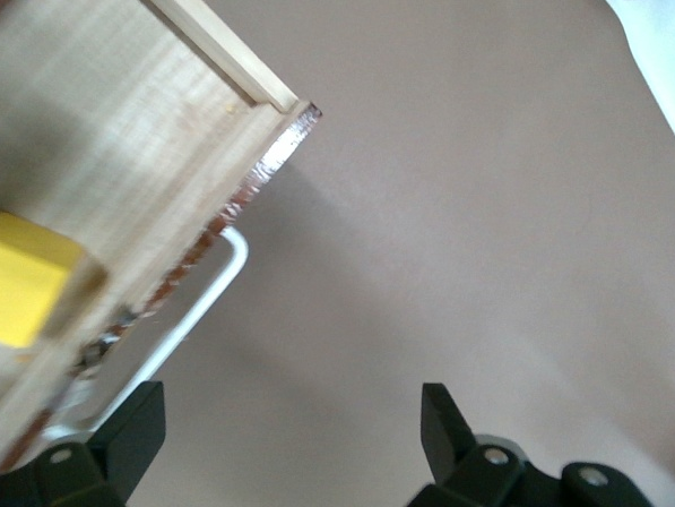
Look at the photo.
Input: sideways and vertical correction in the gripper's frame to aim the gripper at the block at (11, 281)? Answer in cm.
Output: left by 14.7cm / up by 3.6cm
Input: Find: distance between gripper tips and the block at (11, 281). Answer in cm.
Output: 16.3cm
